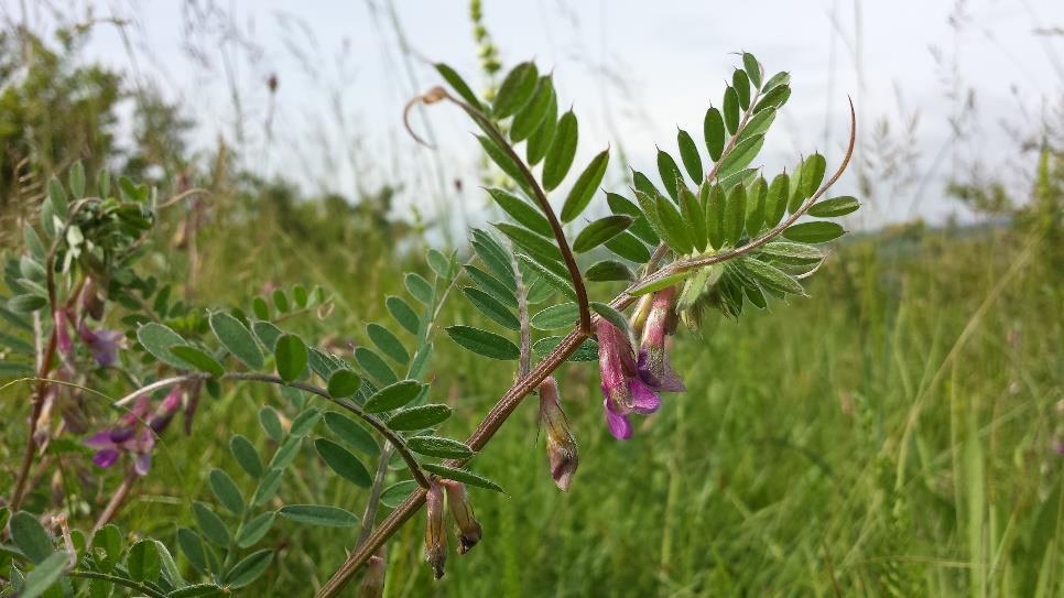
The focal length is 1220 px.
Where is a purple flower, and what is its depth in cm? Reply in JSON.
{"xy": [621, 381], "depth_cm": 18.9}
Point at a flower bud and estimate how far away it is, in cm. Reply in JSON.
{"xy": [557, 435], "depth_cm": 19.3}
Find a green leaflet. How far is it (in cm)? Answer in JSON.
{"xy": [561, 151], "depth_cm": 17.2}
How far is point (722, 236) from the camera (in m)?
0.18
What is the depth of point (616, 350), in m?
0.19
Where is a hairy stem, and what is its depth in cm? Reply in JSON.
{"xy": [304, 388], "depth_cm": 17.4}
